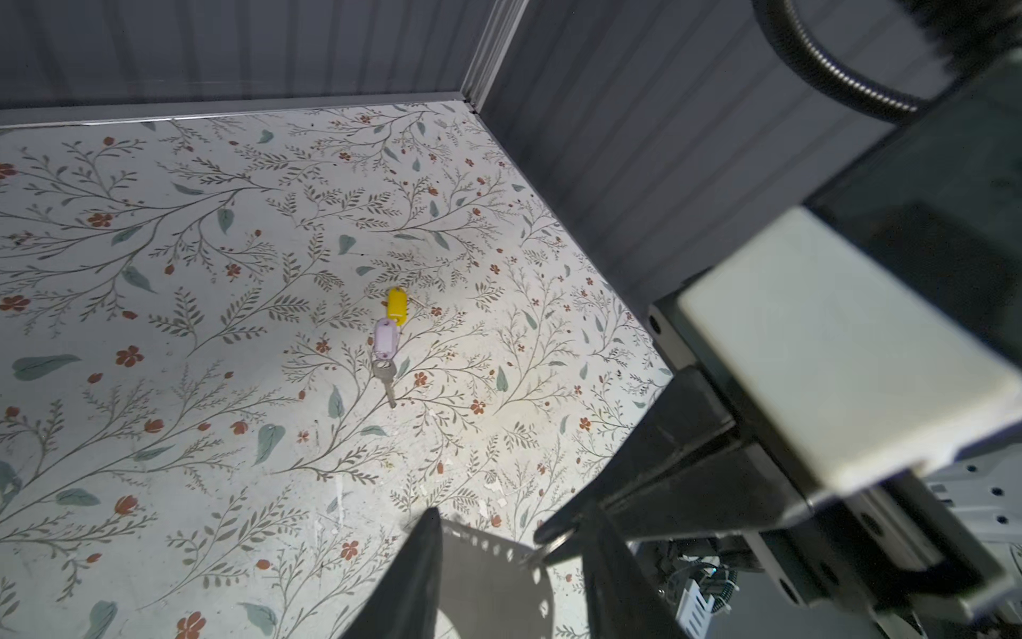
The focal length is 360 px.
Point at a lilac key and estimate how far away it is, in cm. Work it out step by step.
Pixel: (388, 334)
Edge pixels: (385, 359), (387, 318)
Size in pixels = √((387 − 385)² + (359 − 318)²) = 41 px
Actual size ≈ 4.5 cm
Distance from the camera = focal length × actual size ÷ size in pixels = 360 × 4.5 ÷ 41 = 39.5 cm
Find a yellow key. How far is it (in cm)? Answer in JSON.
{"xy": [399, 298], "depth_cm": 43.9}
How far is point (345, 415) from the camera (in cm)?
35.6
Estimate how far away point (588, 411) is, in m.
0.515
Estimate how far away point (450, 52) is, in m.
0.659
